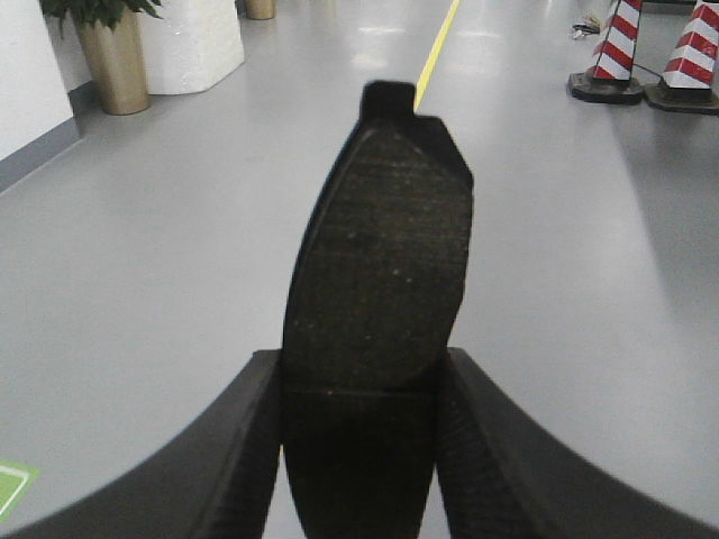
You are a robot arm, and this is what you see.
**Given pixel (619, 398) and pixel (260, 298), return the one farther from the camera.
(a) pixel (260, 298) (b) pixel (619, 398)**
a

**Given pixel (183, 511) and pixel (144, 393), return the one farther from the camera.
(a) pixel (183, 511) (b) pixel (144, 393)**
b

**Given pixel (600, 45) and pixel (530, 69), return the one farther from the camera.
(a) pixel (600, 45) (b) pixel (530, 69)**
b

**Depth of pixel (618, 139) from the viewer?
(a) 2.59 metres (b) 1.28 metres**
a

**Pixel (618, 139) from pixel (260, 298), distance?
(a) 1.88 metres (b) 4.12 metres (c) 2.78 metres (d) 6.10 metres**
a

